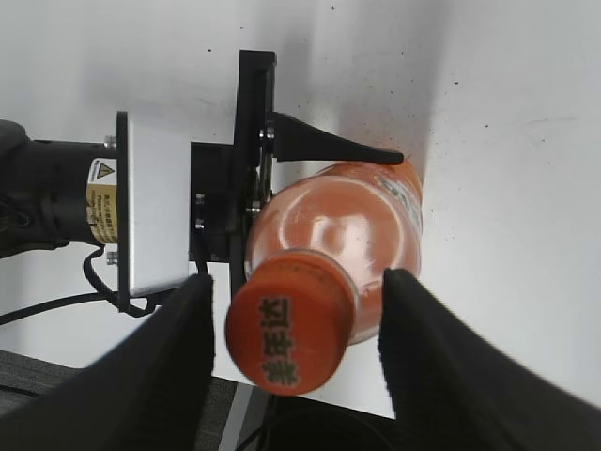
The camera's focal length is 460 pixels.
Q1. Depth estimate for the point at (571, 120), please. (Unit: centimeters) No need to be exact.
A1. Roughly 29cm.

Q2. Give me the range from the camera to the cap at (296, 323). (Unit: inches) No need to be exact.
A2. The cap at (296, 323) sits about 4in away.

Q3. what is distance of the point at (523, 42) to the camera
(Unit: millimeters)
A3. Around 288mm.

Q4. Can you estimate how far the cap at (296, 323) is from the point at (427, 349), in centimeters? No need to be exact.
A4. Approximately 3cm.

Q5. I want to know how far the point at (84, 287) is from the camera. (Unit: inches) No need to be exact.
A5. About 16in.

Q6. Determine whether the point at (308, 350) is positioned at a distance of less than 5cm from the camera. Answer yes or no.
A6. No

